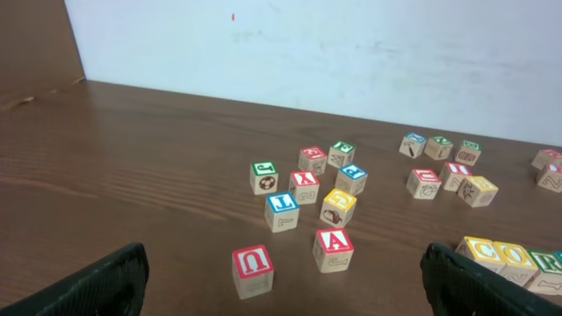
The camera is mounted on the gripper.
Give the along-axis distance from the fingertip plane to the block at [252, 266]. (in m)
About 0.109 metres along the axis.
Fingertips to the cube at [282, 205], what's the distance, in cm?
21.9 centimetres.
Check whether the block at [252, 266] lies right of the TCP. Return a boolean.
False
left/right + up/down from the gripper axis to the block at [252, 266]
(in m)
The gripper should go 0.026 metres to the left and 0.119 metres down.
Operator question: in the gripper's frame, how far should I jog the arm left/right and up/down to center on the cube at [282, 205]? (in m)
Aligning the claw with the cube at [282, 205] in gripper coordinates takes 0.001 metres to the left and 0.112 metres down.
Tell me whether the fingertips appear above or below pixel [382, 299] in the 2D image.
The fingertips appear above pixel [382, 299] in the 2D image.
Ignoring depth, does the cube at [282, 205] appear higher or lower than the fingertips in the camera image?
In the camera image, the cube at [282, 205] appears higher than the fingertips.
